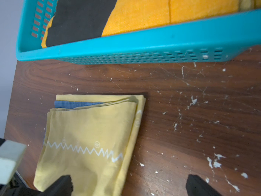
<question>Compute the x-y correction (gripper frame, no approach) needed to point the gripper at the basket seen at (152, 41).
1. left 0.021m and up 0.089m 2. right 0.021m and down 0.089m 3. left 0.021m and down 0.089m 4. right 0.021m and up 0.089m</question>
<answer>4</answer>
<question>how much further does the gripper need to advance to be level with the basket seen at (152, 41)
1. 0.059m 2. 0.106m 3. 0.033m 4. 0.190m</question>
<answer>3</answer>
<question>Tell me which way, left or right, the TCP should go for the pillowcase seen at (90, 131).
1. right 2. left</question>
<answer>2</answer>
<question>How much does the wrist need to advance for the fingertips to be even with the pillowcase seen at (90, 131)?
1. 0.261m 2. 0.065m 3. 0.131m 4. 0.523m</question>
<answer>3</answer>
